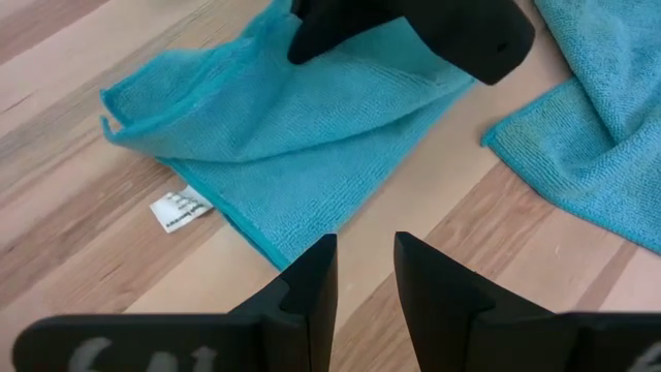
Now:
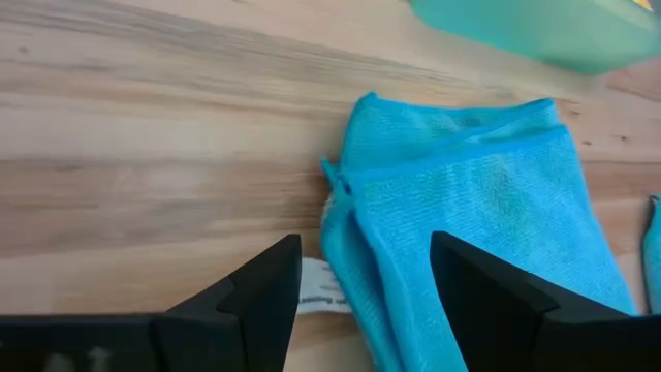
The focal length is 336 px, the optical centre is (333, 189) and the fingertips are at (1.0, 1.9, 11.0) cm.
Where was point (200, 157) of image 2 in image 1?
[69, 198]
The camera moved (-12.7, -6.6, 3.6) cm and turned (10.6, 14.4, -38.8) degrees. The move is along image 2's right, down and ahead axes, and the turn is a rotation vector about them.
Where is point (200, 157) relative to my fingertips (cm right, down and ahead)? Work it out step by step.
Match in image 1: (69, 198)
Lens distortion: small
Without the rotation = (69, 198) rotated by (-10.6, -14.4, 38.8) degrees = (-36, 26)
Parallax in x = -36 - 200 = -236 px
Pixels from centre = -36 - 333 = -369 px
Depth = (focal length · move right - pixels from centre · move ahead) / parallax = (336 · (-12.7) - (-369) · 3.6) / (-236) = (-4267.2 - (-1328.4)) / (-236) = -2938.8 / (-236) = 12.5 cm
Right of the camera = (x - centre x) · depth / focal length = (200 - 333) · 12.5 / 336 = -4.9 cm
Down from the camera = (y - centre y) · depth / focal length = (157 - 189) · 12.5 / 336 = -1.2 cm
Offset = (right, down, depth) - fingertips = (-4.9, -1.2, 12.5) - (1.0, 1.9, 11.0) = (-5.9, -3.1, 1.5) cm
Between the fingers? no
